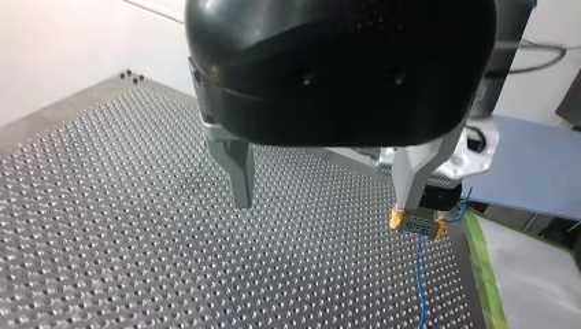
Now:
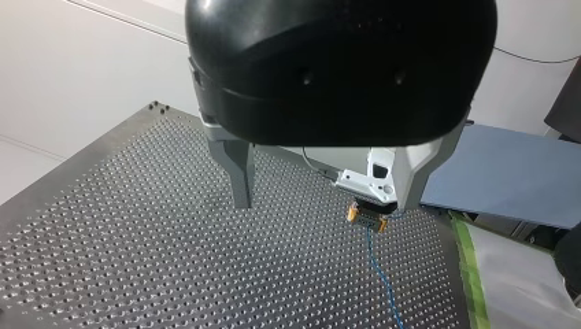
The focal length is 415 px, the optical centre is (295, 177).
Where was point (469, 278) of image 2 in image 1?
[482, 275]
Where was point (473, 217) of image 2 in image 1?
[483, 208]
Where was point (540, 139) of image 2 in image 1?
[552, 129]
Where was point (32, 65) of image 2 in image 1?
[5, 41]
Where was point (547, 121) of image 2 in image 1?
[558, 112]
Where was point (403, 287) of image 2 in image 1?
[407, 281]
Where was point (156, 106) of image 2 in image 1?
[129, 75]
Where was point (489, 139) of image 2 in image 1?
[499, 127]
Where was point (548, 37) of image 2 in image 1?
[561, 22]
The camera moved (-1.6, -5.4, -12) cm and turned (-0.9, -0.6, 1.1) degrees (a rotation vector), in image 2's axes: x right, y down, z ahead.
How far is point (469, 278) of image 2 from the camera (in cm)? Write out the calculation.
In image 1: (482, 275)
Lens distortion: small
With the camera's turn undone = (482, 275) rotated by (0.9, 0.6, -1.1) degrees = (488, 265)
Shift in x = 488 - 469 = 19 px
Pixels from centre = 488 - 295 = 193 px
Depth = (focal length * move right - pixels from centre * move ahead) / shift = (415 * (-1.6) - 193 * (-12)) / 19 = (-664 - (-2316)) / 19 = 1652 / 19 = 86.9 cm
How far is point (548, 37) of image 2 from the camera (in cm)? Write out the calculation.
In image 1: (561, 22)
Lens distortion: small
With the camera's turn undone = (561, 22) rotated by (0.9, 0.6, -1.1) degrees = (566, 8)
Shift in y = 8 - 37 = -29 px
Pixels from centre = 8 - 177 = -169 px
Depth = (focal length * move down - pixels from centre * move ahead) / shift = (415 * (-5.4) - (-169) * (-12)) / (-29) = (-2241 - 2028) / (-29) = -4269 / (-29) = 147.2 cm
